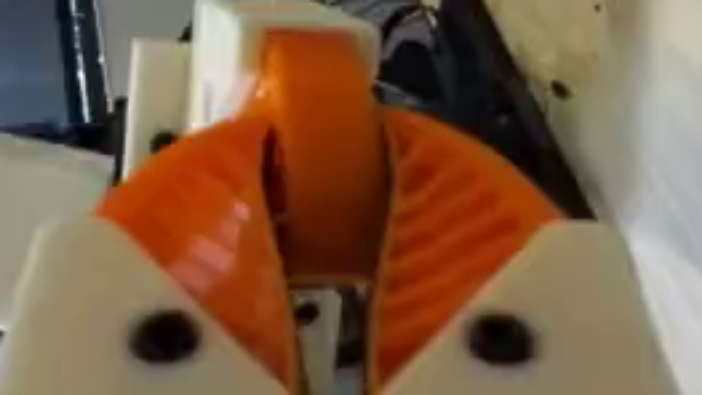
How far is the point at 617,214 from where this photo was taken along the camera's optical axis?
1.304 feet

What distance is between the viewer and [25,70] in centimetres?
299.8

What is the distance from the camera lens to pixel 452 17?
519 mm

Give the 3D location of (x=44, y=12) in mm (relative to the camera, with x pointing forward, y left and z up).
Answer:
(3092, 999, 602)

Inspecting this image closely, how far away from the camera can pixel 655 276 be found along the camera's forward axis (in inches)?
14.92

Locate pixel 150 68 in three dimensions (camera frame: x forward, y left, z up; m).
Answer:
(0.254, 0.053, 0.034)

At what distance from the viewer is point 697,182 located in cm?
33.8

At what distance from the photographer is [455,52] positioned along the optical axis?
51.8cm

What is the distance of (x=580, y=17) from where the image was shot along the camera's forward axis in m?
0.39

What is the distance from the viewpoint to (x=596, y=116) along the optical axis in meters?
0.40

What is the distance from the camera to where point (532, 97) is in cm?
45.9

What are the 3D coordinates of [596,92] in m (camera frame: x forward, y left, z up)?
(0.394, -0.098, 0.043)
